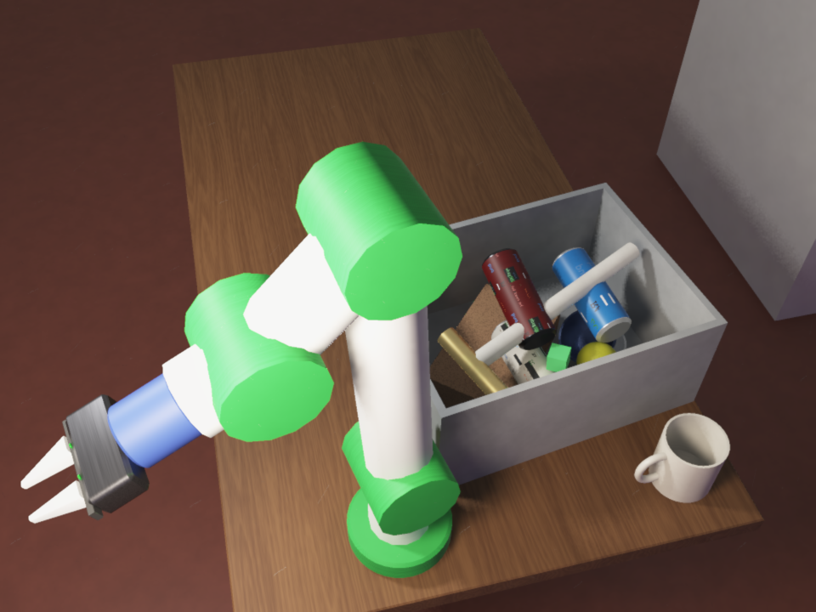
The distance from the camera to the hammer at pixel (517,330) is 43.6 inches.
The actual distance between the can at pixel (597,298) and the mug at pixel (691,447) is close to 9.3 inches.
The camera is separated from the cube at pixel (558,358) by 43.5 inches.
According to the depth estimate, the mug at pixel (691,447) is 45.3 inches from the camera.
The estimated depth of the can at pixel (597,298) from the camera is 45.2 inches.
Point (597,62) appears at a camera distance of 124.0 inches.
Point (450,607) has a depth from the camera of 69.3 inches.
